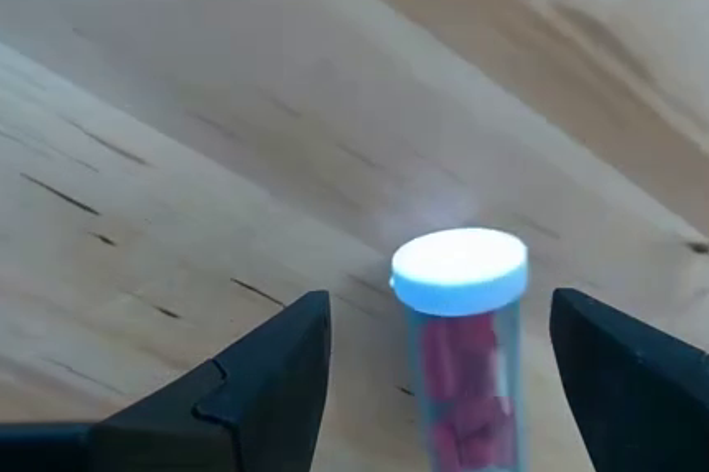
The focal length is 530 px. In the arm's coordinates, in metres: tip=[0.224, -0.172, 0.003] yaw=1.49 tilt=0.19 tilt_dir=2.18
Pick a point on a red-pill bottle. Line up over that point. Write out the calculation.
Red-pill bottle: pixel (459, 268)
Where the gripper would land: (450, 308)
Error right in the image ~ 0.002 m
Error up in the image ~ 0.007 m
Image right, in the arm's axes = (cos(yaw), sin(yaw)) = (cos(1.49), sin(1.49)) = (0.081, 0.997)
Image up, in the arm's axes = (-sin(yaw), cos(yaw)) = (-0.997, 0.081)
Move = error right * image right + error up * image up = 0.002 * (0.081, 0.997) + 0.007 * (-0.997, 0.081) = (-0.007, 0.003) m
Target = tip + move = (0.224, -0.172) + (-0.007, 0.003) = (0.217, -0.169) m
Length of the move = sqrt((-0.007)**2 + 0.003**2) = 0.008 m
Already lined up (within 0.02 m)? 0.008 < 0.02, so yes
